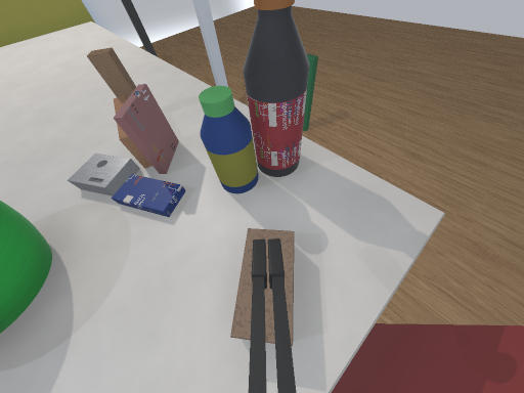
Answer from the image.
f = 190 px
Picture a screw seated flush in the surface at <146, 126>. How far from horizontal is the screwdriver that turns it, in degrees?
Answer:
0
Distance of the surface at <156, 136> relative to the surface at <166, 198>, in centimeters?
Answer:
9
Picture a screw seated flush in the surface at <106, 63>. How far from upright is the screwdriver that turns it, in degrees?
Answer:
90
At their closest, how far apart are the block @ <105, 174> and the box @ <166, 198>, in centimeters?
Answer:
1
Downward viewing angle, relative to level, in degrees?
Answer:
56
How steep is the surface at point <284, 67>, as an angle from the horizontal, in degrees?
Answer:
63
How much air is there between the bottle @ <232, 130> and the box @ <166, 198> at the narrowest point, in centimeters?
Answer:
5
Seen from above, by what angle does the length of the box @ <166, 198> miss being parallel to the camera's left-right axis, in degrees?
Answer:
17
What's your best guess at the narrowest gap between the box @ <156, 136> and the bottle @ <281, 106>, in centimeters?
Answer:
14
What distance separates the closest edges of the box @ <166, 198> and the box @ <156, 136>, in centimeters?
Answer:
2
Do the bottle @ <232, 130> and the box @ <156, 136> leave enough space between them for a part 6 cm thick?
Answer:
yep
